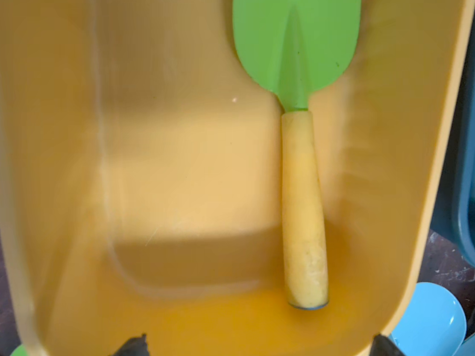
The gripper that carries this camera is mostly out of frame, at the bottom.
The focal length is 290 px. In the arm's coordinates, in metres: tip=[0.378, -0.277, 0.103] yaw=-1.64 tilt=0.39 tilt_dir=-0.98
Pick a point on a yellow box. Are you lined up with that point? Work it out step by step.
Yellow box: pixel (195, 254)
Where the gripper would land: (214, 245)
Offset right in the picture: about -0.012 m
Offset up in the picture: about -0.004 m
Picture right, in the arm's axes = (cos(yaw), sin(yaw)) = (cos(-1.64), sin(-1.64)) = (-0.069, -0.998)
Picture up, in the arm's axes = (-sin(yaw), cos(yaw)) = (0.998, -0.069)
Move = offset right * picture right + offset up * picture up = -0.012 * (-0.069, -0.998) + (-0.004) * (0.998, -0.069) = (-0.003, 0.012) m
Target = tip + move = (0.378, -0.277) + (-0.003, 0.012) = (0.375, -0.265) m
Distance to move = sqrt((-0.003)^2 + 0.012^2) = 0.012 m
Lined up (within 0.02 m)? 0.012 < 0.02, so yes
